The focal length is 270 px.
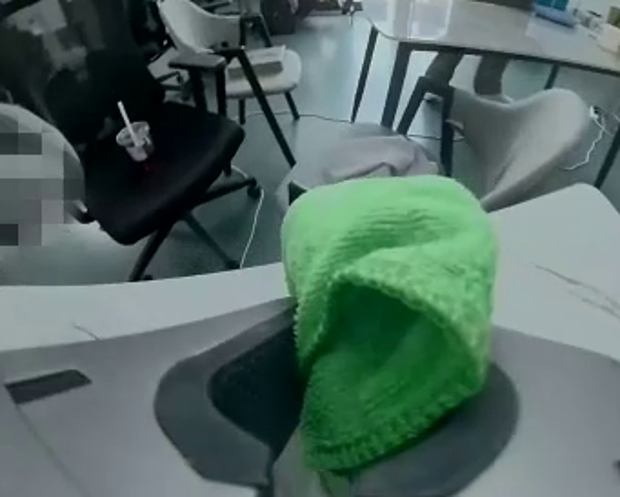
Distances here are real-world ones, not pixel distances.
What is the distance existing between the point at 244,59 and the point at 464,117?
749 millimetres

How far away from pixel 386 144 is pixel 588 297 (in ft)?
1.637

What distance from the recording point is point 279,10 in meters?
2.247

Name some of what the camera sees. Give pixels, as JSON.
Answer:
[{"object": "bunched green cloth", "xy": [390, 310]}]

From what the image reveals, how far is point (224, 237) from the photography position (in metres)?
1.195

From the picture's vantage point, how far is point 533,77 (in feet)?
5.387

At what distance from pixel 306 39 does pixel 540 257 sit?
9.634 ft

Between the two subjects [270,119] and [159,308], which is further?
[270,119]

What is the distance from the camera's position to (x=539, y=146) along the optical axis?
0.931 ft

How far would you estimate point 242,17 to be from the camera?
99.8 centimetres

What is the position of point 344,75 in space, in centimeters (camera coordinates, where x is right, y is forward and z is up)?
(24.5, 180.9, 131.0)

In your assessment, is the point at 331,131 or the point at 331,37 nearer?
the point at 331,131

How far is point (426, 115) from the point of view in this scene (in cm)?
147.9

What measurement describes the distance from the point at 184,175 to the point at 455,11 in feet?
3.546

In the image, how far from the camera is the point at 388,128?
2.522 ft

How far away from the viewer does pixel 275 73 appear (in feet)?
3.233

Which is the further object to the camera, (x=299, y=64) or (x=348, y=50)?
(x=348, y=50)

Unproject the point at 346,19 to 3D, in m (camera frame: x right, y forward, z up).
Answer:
(0.377, 2.508, 2.704)
